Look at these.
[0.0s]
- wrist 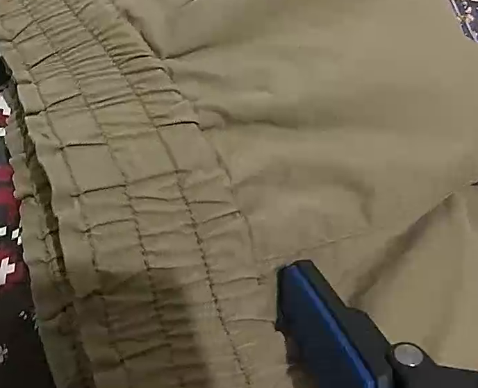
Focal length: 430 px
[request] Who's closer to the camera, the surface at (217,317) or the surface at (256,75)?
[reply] Looks like the surface at (217,317).
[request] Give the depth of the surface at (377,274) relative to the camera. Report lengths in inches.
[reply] The camera is 5.1 in from the surface at (377,274).
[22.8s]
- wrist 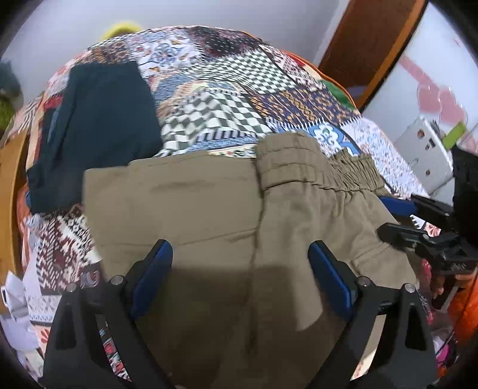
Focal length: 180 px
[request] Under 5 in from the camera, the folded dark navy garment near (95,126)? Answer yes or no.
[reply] no
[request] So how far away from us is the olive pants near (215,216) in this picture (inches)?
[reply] About 4.8 in from the camera.
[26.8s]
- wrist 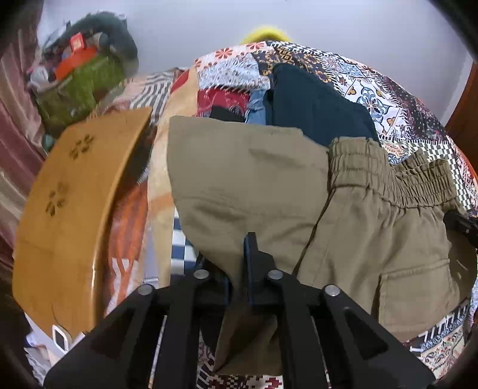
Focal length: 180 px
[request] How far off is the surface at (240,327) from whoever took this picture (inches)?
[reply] Estimated at 3.4 in.
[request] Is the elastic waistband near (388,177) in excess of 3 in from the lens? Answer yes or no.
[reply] yes
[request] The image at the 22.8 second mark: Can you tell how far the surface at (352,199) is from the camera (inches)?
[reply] 5.3 in from the camera.
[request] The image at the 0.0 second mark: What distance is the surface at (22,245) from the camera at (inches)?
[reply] Looks like 4.7 in.
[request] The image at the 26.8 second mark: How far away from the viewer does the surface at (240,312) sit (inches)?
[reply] 3.5 in from the camera.
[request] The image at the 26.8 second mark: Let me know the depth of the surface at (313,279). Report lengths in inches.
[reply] Roughly 3.9 in.
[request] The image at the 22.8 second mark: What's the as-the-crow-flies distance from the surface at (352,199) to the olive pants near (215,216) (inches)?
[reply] It comes to 4.5 in.
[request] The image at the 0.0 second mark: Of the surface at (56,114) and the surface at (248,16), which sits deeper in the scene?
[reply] The surface at (248,16), it's more distant.
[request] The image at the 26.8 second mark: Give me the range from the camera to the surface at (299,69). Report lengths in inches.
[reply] Estimated at 7.2 in.
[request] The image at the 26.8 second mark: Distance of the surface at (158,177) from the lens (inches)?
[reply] Estimated at 8.6 in.
